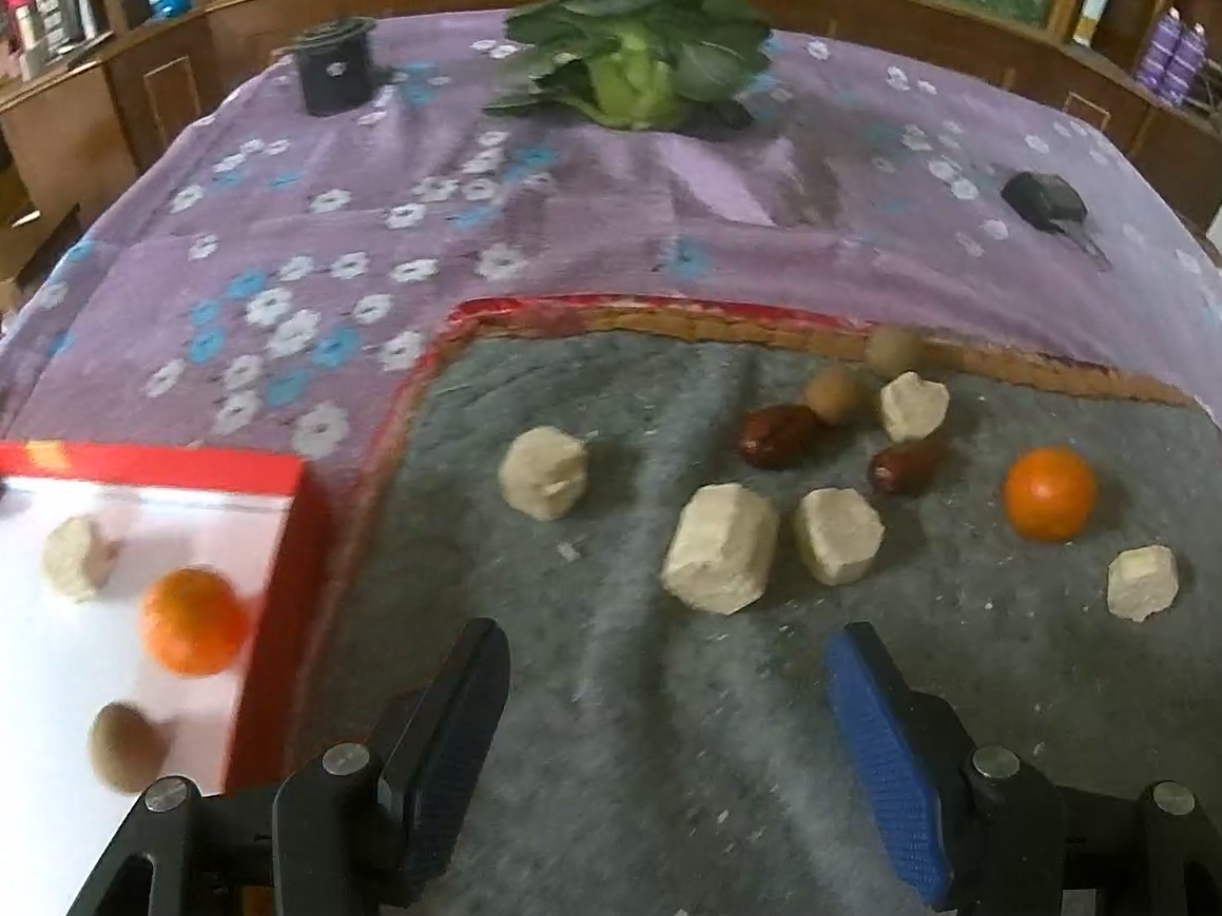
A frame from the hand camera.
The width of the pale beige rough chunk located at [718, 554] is 2.8 cm.
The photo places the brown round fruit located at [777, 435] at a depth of 20.9 cm.
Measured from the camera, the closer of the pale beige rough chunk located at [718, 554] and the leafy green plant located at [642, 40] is the pale beige rough chunk.
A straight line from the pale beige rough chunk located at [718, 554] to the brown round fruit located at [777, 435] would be 5.6 cm long.
